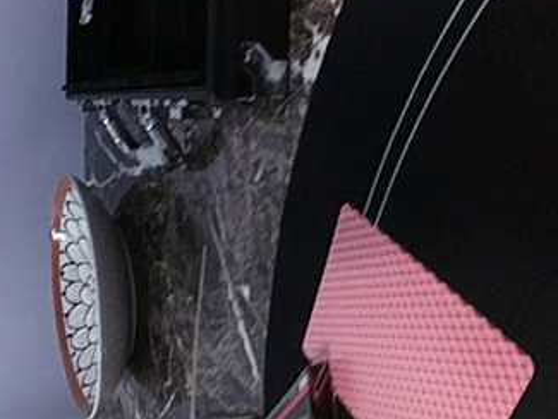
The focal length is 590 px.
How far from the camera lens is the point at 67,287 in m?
0.536

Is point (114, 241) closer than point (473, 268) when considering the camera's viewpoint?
No

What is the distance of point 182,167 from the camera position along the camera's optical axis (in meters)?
0.329

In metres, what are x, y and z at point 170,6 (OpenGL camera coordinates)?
(-0.051, 0.101, -0.275)

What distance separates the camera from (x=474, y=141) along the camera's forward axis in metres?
0.147

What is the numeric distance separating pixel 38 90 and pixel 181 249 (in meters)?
0.335

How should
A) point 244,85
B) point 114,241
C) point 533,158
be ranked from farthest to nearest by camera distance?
1. point 114,241
2. point 244,85
3. point 533,158

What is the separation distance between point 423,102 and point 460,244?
1.62 inches

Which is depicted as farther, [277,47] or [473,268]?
[277,47]

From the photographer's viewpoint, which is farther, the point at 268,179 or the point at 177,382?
the point at 177,382

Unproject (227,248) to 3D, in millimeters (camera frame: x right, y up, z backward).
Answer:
(-25, -19, -283)

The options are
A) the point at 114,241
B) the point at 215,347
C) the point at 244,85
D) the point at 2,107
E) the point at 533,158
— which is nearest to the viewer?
the point at 533,158

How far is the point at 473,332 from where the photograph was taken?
149mm

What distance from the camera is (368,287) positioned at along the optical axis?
7.38 inches

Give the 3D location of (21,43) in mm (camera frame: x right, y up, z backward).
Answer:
(-261, 175, -550)

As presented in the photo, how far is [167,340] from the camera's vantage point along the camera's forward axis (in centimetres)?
36.5

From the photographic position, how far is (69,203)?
1.634 ft

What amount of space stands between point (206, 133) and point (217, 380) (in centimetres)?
12.9

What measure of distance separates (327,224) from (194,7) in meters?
0.118

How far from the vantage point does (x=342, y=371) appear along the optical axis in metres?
0.200

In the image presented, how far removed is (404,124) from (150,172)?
0.242 meters

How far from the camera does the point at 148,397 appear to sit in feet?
1.342

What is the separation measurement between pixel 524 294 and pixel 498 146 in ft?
0.119
